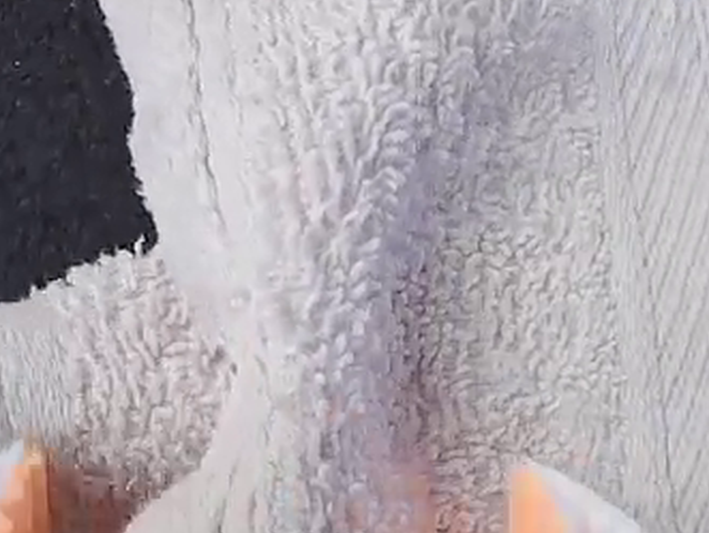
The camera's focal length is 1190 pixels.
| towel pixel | (x=485, y=174) |
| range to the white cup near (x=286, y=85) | Not in the image |
